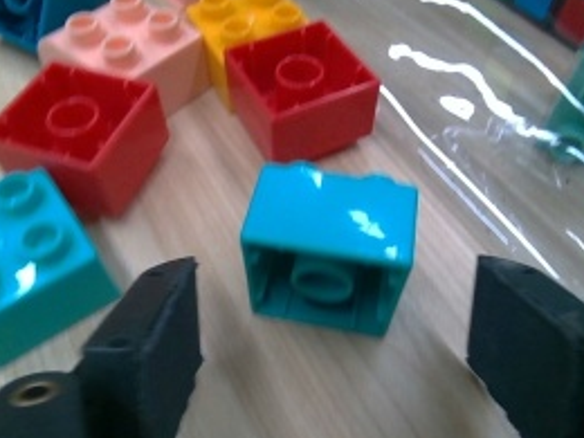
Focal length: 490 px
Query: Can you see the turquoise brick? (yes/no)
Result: Yes
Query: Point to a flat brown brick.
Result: This image doesn't seem to have a flat brown brick in it.
